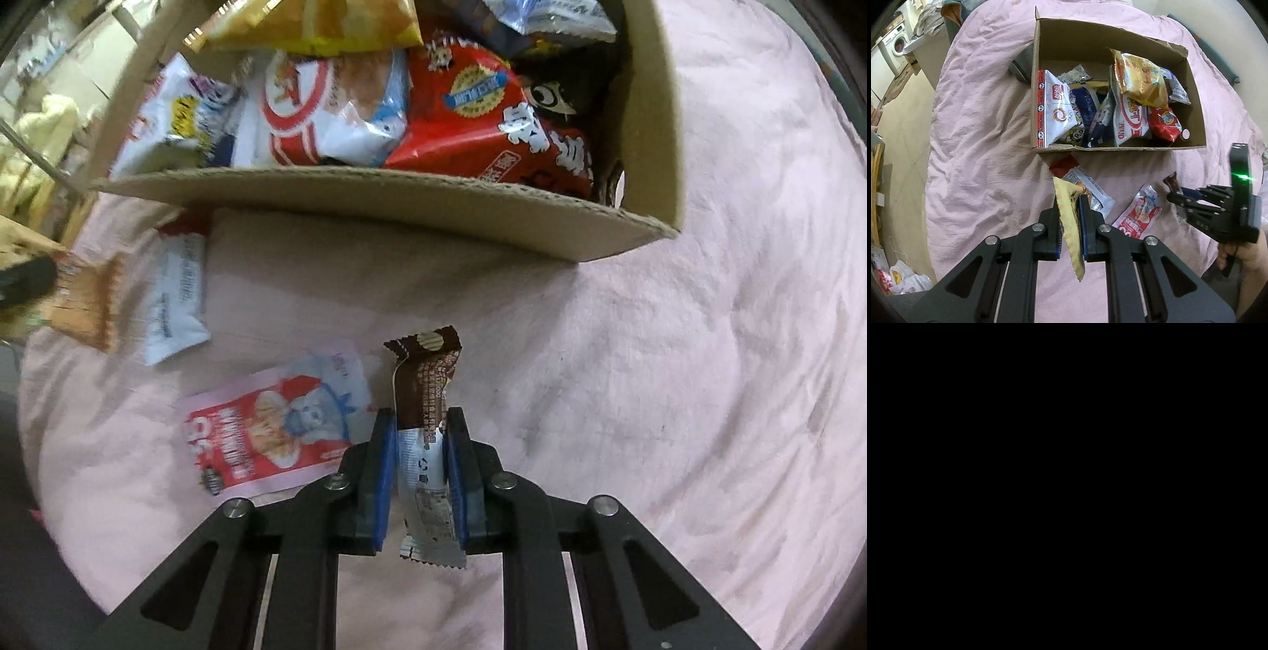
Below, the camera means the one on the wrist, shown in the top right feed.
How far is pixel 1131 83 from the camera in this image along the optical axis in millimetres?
157

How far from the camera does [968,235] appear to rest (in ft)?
0.511

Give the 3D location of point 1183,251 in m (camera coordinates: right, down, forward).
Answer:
(0.220, 0.177, 0.194)

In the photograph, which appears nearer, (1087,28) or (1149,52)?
(1087,28)

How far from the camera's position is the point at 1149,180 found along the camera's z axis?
23.6 centimetres

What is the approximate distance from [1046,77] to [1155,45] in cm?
19.8

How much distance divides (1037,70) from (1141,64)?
14.0cm

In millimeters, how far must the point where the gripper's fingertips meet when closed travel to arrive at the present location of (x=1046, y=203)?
77

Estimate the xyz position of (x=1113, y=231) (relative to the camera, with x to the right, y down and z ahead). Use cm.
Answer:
(2.2, 3.7, 7.1)

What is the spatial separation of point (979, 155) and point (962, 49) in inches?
10.21

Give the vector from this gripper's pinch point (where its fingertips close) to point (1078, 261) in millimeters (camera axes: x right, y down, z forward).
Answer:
(5, 16, -66)

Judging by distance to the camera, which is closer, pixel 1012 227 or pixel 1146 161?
pixel 1012 227

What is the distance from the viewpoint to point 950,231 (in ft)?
0.475

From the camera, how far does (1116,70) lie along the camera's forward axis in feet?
0.525

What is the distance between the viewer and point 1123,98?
190 mm

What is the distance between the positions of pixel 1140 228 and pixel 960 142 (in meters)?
0.322

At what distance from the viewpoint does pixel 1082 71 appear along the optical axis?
237mm

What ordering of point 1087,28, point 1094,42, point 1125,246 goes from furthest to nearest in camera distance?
point 1094,42, point 1087,28, point 1125,246

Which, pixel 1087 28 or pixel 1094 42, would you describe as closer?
pixel 1087 28

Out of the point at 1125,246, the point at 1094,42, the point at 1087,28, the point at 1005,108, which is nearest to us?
the point at 1125,246

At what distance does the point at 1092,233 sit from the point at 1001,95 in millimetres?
269

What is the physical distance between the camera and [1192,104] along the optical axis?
0.203 m

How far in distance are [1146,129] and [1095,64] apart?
157 millimetres

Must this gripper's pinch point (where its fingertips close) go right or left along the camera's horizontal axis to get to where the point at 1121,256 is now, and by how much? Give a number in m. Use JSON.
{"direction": "right", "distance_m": 0.022}

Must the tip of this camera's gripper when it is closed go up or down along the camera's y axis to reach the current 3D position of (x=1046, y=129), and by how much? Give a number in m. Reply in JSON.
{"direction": "up", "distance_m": 0.067}

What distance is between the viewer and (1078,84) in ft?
0.758

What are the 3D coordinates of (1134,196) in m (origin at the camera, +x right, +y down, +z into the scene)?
(0.102, 0.058, 0.222)
